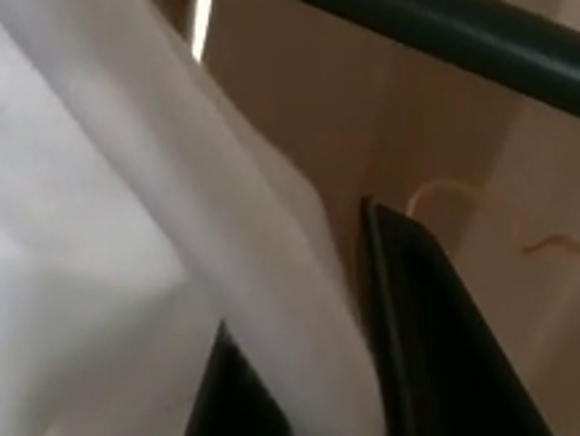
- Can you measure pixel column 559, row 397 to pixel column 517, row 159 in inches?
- ~7.8in
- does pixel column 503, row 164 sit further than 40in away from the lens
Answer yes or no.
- no
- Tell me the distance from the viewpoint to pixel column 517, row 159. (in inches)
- 19.8in from the camera.
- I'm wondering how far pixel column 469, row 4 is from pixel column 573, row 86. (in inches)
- Just about 1.5in.
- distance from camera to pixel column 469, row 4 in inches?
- Depth: 10.0in.
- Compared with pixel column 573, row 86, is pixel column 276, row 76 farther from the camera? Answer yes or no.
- yes
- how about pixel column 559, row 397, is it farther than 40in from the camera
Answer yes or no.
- no
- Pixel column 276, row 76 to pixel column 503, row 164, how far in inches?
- Roughly 6.0in in a straight line.
